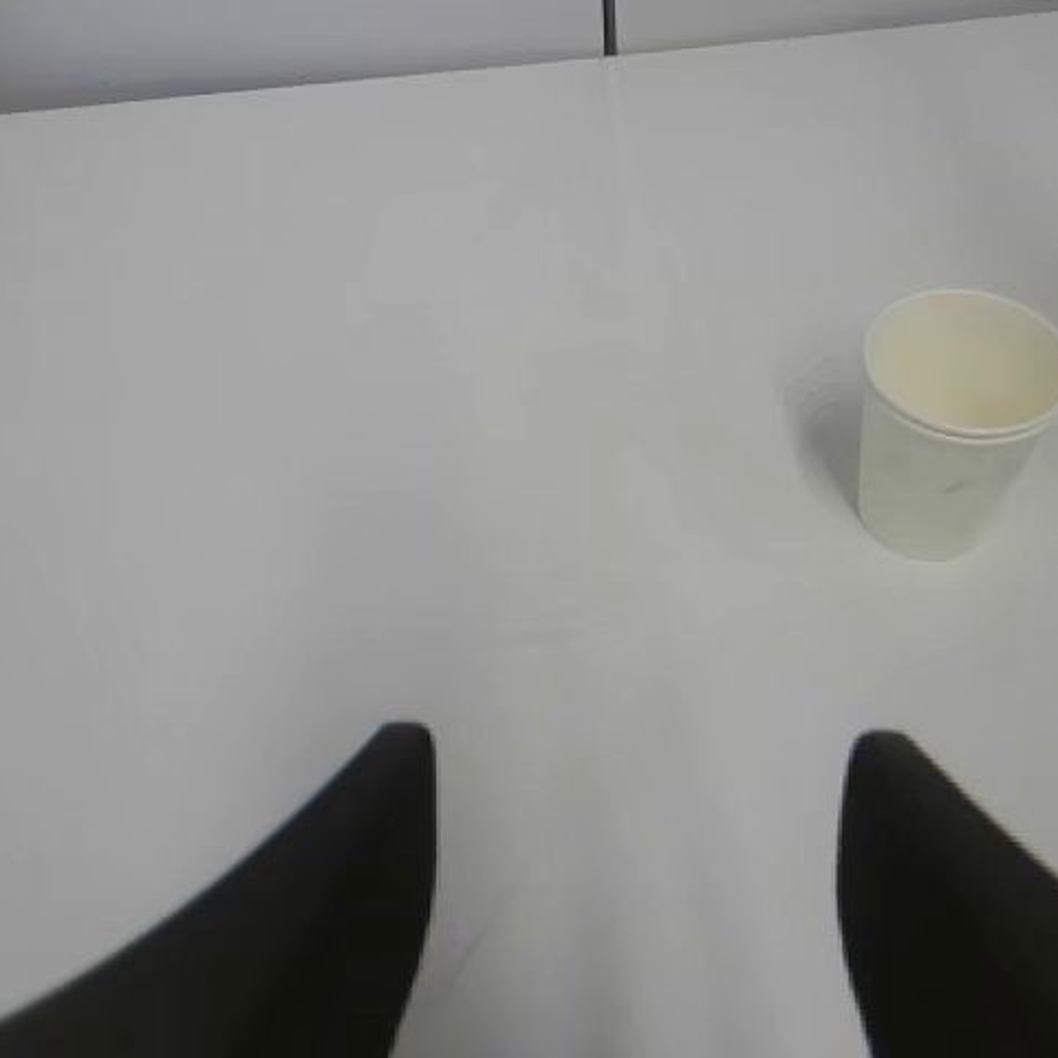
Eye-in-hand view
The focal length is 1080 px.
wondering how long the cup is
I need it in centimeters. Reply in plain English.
The object referred to as the cup is roughly 10 centimetres long.
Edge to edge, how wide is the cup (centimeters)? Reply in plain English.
The width of the cup is 6 centimetres.
